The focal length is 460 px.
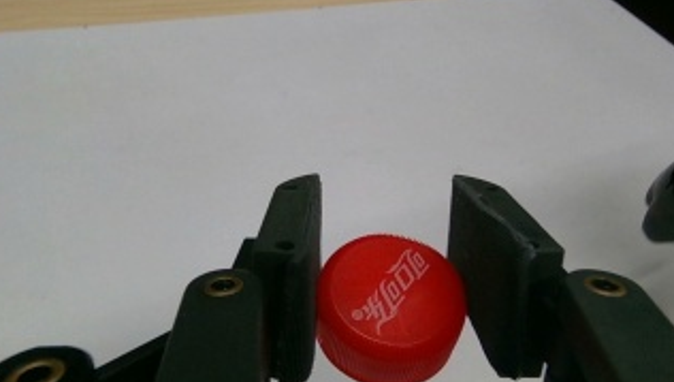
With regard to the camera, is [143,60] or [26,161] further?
[143,60]

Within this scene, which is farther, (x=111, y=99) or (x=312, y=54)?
(x=312, y=54)

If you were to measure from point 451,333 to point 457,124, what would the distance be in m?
0.283

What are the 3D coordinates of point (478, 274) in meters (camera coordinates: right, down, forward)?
(0.029, 0.017, 0.093)

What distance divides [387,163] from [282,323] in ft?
0.800

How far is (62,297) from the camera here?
0.730 feet

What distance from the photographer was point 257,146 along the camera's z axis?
30.9 cm

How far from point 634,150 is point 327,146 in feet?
0.843

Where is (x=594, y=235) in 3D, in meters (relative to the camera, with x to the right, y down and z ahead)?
(0.175, 0.030, 0.306)

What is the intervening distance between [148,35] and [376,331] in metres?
0.349

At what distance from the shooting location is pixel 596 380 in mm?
59

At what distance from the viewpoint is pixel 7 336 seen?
0.208 meters

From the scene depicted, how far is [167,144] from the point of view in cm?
29.6

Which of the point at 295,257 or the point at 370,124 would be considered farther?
the point at 370,124

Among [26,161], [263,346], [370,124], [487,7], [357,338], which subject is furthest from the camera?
[487,7]

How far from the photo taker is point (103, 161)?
27.9cm

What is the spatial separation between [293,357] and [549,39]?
1.539 ft

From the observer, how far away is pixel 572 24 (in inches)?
19.19

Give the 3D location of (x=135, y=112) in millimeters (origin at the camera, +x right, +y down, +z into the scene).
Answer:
(-132, -51, 310)

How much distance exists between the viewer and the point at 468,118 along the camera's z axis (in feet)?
1.174

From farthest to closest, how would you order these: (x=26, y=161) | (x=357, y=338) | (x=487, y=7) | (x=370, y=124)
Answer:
(x=487, y=7)
(x=370, y=124)
(x=26, y=161)
(x=357, y=338)

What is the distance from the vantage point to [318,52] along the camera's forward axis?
380 mm

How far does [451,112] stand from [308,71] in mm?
115
